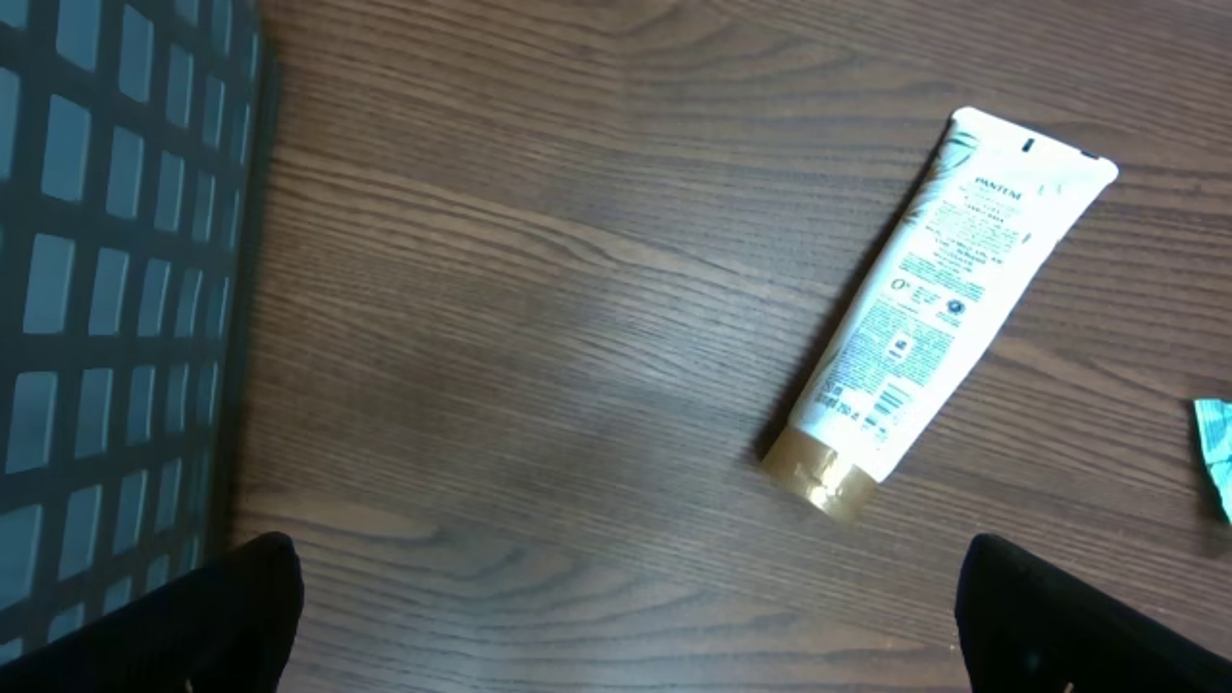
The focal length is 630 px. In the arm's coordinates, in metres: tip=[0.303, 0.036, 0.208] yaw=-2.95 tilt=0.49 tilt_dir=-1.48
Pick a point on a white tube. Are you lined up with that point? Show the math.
White tube: pixel (1011, 185)
Spot straight below the gripper: (594, 430)
Offset right in the image ≈ 0.193 m
Offset up in the image ≈ 0.117 m
Image right, in the arm's axes = (cos(yaw), sin(yaw)) = (cos(-2.95), sin(-2.95)) = (-0.982, -0.190)
Image up, in the arm's axes = (-sin(yaw), cos(yaw)) = (0.190, -0.982)
Move = offset right × image right + offset up × image up = 0.193 × (-0.982, -0.190) + 0.117 × (0.190, -0.982) = (-0.167, -0.152) m
Goal = tip + move = (0.303, 0.036) + (-0.167, -0.152) = (0.136, -0.116) m
Distance to move = √((-0.167)² + (-0.152)²) = 0.226 m
Lined up (within 0.02 m)? 0.226 ≥ 0.02, so no
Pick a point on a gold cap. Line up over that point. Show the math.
Gold cap: pixel (822, 478)
Spot straight below the gripper: (594, 430)
Offset right in the image ≈ 0.099 m
Offset up in the image ≈ -0.016 m
Image right, in the arm's axes = (cos(yaw), sin(yaw)) = (cos(-2.95), sin(-2.95)) = (-0.982, -0.190)
Image up, in the arm's axes = (-sin(yaw), cos(yaw)) = (0.190, -0.982)
Move = offset right × image right + offset up × image up = 0.099 × (-0.982, -0.190) + (-0.016) × (0.190, -0.982) = (-0.100, -0.003) m
Goal = tip + move = (0.303, 0.036) + (-0.100, -0.003) = (0.203, 0.033) m
Distance to move = √((-0.100)² + (-0.003)²) = 0.100 m
Lined up before moving (within 0.02 m)? 0.100 ≥ 0.02, so no
